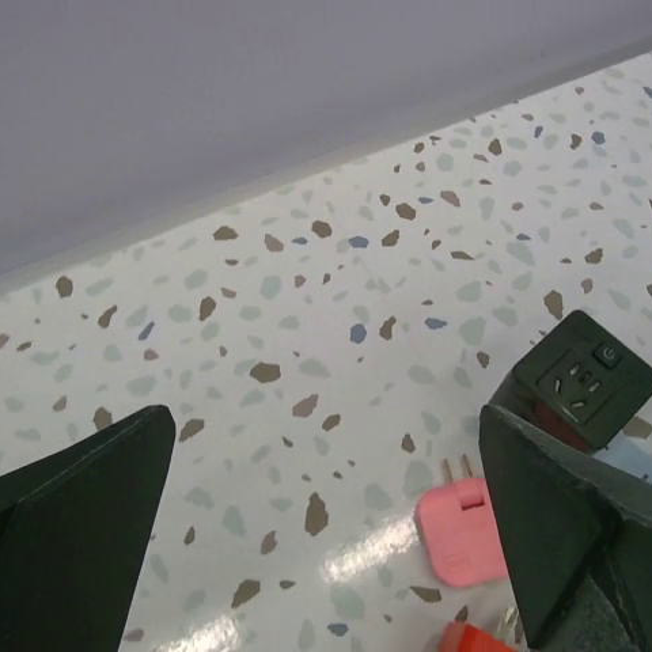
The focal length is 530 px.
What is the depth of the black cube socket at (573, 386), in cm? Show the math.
Actual size ≈ 5.8 cm
Edges: (529, 351), (622, 426)
Size in the image = √((622 - 529)² + (426 - 351)²) = 119 px
Distance from the camera = focal length × actual size / size in the image = 530 × 5.8 / 119 = 25.8 cm
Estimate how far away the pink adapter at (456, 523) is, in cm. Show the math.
Actual size ≈ 6.8 cm
Edges: (444, 471), (472, 584)
Size in the image = √((472 - 444)² + (584 - 471)²) = 116 px
Distance from the camera = focal length × actual size / size in the image = 530 × 6.8 / 116 = 31.1 cm
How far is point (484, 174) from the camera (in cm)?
45.5
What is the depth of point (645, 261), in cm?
41.3
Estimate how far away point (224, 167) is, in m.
0.450
